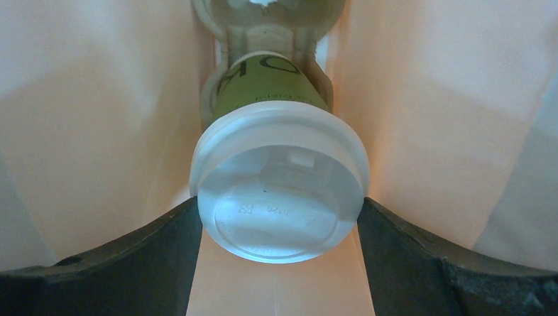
Distance between the spot at pixel (360, 178) and the spot at pixel (101, 259) please
Use millimetres.
98
How much distance separates the camera from the spot at pixel (298, 138)? Use millimetres.
122
The spot at pixel (256, 248) or the spot at pixel (101, 259): which one is farther away from the camera?
spot at pixel (256, 248)
Check whether the distance from the camera to the spot at pixel (331, 211) is below 80 mm. Return a boolean.
False
Give me the range from the camera to the spot at pixel (360, 178). Use millimetres.
130
Depth estimate for the spot at pixel (323, 202), please. Use millimetres.
134
Along the viewing direction, how far away is the spot at pixel (294, 201)? Use millimetres.
135
